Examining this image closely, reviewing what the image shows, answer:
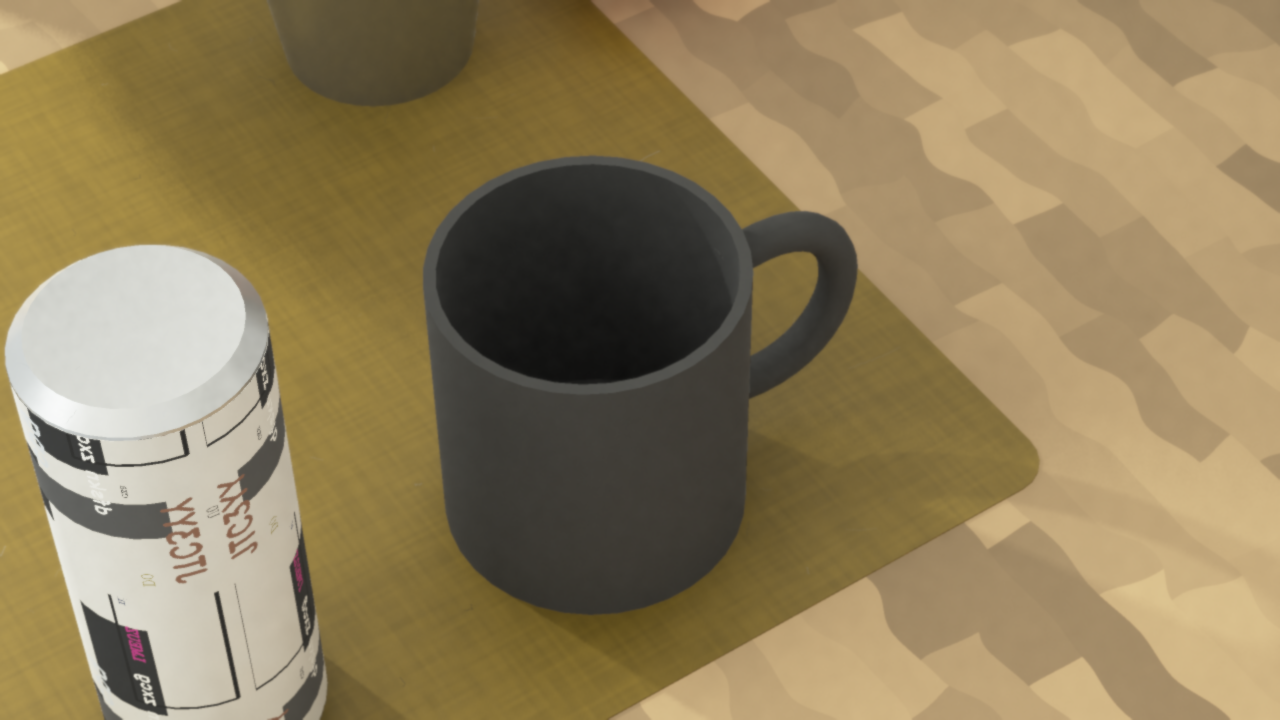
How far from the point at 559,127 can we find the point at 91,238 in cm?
13.7

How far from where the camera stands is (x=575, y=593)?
2.117ft

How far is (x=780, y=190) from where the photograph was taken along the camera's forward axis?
0.75 metres

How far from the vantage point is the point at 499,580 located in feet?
2.15

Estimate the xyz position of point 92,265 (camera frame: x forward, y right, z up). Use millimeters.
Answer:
(546, -113, 19)

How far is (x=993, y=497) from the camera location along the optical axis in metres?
0.68

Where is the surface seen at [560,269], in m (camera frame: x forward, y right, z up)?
(0.665, -0.020, 0.023)

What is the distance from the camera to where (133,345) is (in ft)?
1.74

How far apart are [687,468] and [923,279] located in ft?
0.44

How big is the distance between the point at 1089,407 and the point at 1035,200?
0.08 m

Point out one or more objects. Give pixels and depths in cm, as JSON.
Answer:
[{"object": "can", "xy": [170, 486], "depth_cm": 53.3}]

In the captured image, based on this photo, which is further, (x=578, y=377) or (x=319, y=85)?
(x=319, y=85)

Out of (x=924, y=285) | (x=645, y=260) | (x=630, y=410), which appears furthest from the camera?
(x=924, y=285)

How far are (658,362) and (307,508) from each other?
98 mm

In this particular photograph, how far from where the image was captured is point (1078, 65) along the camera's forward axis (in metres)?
0.79

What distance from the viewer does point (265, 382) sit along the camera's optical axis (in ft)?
1.77

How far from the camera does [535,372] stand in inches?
27.16

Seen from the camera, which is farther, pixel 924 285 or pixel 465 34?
pixel 465 34
